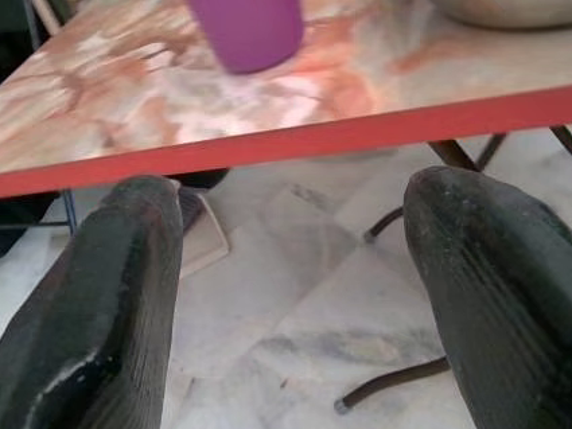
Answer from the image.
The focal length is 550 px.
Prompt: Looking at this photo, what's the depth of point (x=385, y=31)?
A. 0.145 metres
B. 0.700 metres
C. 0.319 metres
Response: C

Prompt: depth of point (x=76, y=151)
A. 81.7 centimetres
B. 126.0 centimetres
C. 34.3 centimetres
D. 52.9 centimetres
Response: C

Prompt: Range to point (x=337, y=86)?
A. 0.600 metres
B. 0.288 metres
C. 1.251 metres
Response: B

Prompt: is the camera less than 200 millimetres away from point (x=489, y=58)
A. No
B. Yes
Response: A

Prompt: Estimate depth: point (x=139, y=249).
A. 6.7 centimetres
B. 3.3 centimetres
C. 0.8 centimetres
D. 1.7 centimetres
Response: A

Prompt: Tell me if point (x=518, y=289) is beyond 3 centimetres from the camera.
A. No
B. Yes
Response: B

